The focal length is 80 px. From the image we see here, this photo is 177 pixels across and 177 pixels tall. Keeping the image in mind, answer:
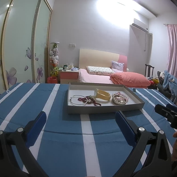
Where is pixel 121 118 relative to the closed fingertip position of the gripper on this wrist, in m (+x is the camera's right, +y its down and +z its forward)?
(0.053, 0.000, -0.038)

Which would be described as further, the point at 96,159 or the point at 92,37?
the point at 92,37

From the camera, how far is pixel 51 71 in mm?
2027

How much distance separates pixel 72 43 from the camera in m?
1.995

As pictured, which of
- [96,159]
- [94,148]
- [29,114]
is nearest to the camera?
[96,159]

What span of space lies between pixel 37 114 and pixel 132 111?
36.1cm

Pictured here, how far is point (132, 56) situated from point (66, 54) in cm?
211.0

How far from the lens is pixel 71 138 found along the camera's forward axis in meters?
0.177

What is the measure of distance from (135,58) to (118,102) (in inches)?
111.47

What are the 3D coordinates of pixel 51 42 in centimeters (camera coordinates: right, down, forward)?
(-94.5, -120.3, 179.9)

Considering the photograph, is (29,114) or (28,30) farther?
(28,30)

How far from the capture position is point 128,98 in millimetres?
402

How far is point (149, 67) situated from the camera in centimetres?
216.8

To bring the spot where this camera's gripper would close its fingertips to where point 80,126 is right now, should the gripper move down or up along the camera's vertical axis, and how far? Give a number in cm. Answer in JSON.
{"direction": "down", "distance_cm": 7.3}

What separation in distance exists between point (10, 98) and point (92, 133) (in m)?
0.395

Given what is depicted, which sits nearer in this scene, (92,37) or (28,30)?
(28,30)

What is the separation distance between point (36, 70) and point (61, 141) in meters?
1.664

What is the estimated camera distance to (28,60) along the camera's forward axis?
3.570ft

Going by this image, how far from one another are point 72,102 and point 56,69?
75.85 inches

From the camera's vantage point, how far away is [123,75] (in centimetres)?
132.1

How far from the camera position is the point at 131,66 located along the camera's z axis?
2.543 m

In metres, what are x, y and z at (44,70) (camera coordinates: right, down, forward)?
(-1.137, -0.483, 1.947)

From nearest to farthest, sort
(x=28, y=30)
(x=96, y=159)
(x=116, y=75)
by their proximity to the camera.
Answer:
(x=96, y=159) < (x=28, y=30) < (x=116, y=75)

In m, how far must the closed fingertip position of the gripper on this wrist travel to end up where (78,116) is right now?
0.139

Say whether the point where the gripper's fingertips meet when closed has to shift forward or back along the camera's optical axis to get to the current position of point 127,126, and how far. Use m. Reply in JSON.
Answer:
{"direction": "back", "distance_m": 0.053}

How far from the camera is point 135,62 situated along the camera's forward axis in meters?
2.501

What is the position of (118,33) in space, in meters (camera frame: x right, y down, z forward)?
(0.964, -1.668, 2.056)
